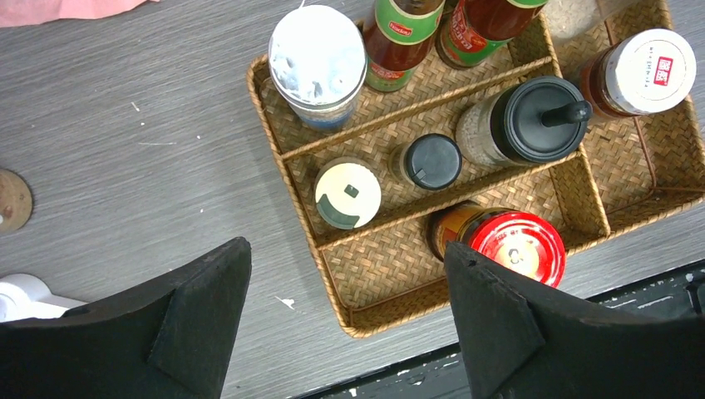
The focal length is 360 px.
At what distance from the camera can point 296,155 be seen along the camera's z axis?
312 millimetres

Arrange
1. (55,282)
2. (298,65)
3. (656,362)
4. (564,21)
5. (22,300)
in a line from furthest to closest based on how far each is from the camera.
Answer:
1. (55,282)
2. (22,300)
3. (564,21)
4. (298,65)
5. (656,362)

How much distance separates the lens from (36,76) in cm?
34.3

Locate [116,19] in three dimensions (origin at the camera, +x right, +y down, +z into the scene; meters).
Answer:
(-0.226, -0.175, 0.341)

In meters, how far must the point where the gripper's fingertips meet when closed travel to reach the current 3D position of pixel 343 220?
0.107

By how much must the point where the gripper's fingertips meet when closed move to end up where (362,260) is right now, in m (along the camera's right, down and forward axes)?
(0.013, 0.043, 0.220)

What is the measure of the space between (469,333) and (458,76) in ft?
0.987

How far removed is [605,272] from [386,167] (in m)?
0.262

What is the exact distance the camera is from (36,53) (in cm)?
34.1

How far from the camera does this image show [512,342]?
0.281 feet

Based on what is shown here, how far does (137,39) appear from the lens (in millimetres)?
344

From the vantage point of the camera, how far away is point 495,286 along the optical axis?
9.5 centimetres

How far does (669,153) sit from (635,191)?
0.046 metres

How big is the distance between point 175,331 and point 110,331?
25mm

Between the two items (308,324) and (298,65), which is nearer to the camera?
(298,65)

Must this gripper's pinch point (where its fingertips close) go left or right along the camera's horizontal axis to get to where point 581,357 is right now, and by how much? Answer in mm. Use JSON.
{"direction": "right", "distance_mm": 41}

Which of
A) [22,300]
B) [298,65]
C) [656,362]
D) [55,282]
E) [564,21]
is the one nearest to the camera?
[656,362]

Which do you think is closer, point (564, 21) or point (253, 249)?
point (564, 21)

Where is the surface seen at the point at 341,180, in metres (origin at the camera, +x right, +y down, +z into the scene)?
(-0.008, -0.015, 0.253)

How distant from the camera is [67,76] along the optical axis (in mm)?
344

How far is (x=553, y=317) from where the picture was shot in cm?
6.9

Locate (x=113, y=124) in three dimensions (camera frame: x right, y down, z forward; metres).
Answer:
(-0.235, -0.076, 0.350)

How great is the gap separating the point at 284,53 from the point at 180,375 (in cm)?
17.1

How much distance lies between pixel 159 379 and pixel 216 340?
0.032m

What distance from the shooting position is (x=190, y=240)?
1.190 feet

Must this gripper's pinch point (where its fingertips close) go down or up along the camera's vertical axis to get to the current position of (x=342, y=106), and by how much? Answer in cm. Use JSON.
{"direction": "up", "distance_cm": 7.8}

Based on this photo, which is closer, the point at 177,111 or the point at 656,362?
the point at 656,362
